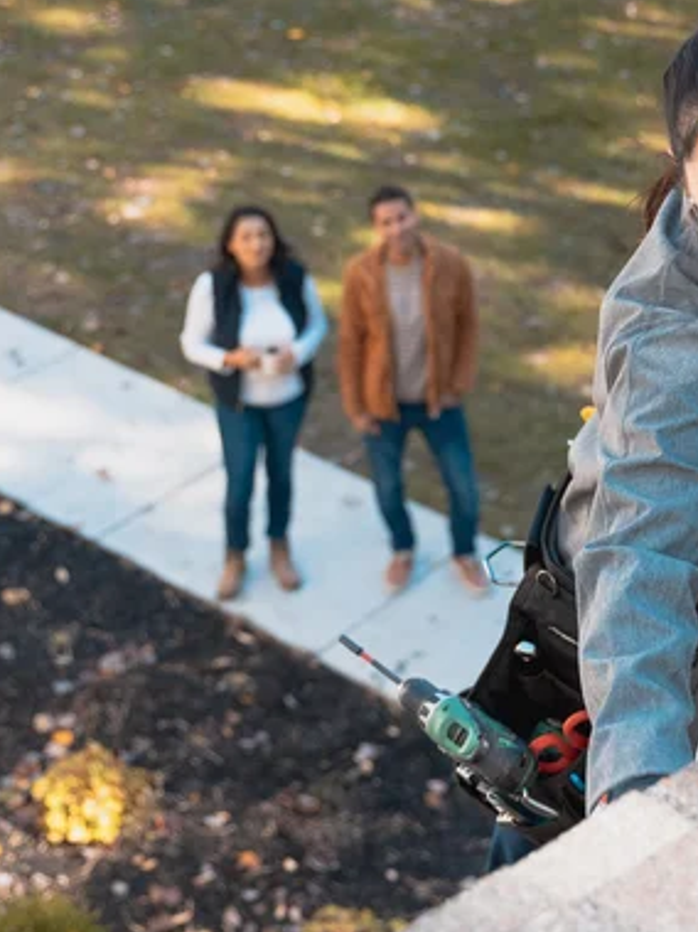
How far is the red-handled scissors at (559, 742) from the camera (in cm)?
266.6
